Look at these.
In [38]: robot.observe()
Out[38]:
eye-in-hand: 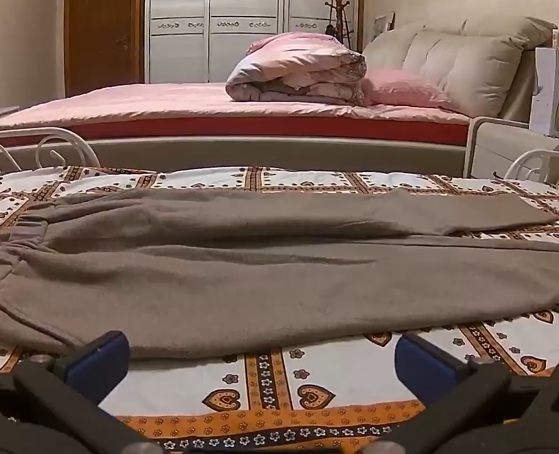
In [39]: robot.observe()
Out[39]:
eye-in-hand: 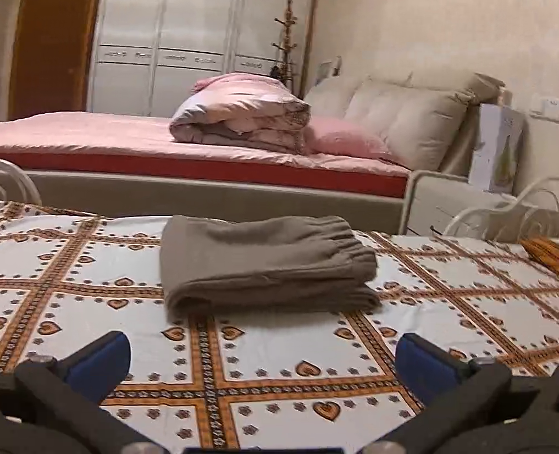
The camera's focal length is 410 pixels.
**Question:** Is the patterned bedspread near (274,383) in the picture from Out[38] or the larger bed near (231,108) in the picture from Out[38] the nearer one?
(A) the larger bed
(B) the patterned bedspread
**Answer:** B

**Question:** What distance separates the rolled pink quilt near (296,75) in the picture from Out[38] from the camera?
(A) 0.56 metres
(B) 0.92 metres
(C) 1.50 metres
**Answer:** C

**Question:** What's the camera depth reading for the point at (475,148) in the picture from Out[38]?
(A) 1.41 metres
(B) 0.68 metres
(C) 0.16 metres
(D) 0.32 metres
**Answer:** A

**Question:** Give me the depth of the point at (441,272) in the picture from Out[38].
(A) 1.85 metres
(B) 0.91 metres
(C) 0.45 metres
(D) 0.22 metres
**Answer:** C

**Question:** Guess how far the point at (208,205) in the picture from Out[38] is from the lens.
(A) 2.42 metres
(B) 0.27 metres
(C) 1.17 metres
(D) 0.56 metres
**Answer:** D

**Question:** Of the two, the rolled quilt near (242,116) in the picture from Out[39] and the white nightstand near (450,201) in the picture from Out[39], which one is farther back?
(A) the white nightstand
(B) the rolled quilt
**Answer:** B

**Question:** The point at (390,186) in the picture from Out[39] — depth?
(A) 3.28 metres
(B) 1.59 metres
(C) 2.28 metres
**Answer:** B

